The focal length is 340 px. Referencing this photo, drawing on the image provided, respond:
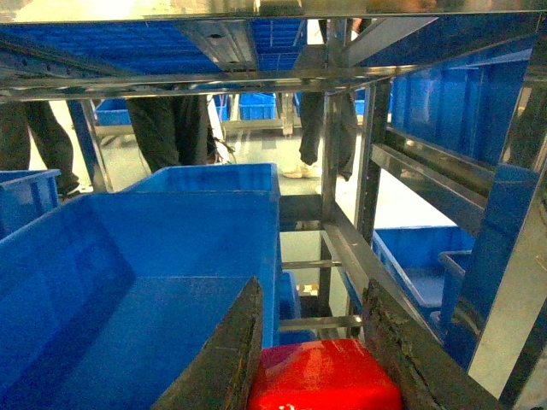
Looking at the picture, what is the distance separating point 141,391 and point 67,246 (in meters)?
0.237

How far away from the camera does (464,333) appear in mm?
288

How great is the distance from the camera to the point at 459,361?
299 mm

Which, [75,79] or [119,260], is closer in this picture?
[75,79]

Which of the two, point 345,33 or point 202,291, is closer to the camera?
point 202,291

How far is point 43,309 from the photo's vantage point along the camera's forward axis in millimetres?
457

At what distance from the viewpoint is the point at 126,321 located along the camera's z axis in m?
0.527

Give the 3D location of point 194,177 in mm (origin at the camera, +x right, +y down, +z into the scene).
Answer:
(-257, -111, 1032)

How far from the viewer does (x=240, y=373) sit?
68 mm

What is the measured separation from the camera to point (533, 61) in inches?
8.09

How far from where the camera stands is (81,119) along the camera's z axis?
90.5 centimetres

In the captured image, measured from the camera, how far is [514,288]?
24.3 centimetres

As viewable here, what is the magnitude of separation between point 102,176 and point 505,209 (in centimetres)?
100.4

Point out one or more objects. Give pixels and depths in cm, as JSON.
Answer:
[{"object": "dark blue crate", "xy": [129, 283], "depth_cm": 61.0}, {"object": "red block", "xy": [325, 376], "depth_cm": 7.4}]

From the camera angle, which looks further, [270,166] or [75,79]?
[270,166]

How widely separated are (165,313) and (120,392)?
137 mm

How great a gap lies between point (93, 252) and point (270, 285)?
0.381 m

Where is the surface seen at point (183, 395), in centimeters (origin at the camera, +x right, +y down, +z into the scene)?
(-1.7, 3.2, 6.0)
